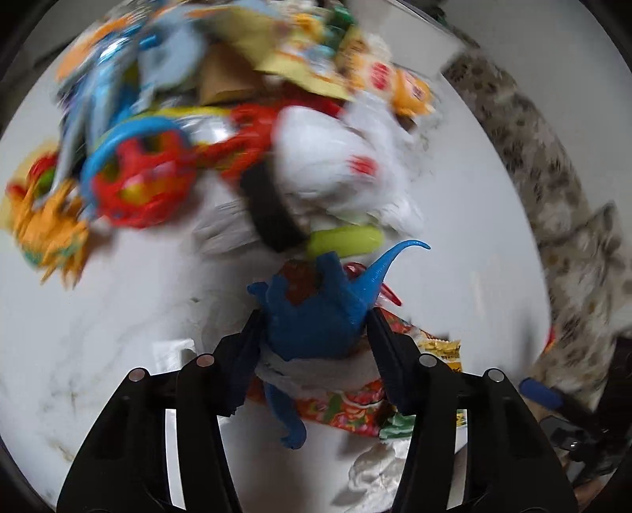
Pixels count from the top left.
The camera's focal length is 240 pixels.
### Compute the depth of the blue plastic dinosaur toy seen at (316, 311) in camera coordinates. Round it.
About 11 centimetres

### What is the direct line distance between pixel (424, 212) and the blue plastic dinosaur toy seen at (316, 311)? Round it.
About 14 centimetres

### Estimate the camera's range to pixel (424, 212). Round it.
About 20 centimetres

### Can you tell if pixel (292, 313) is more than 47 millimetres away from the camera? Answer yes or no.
Yes

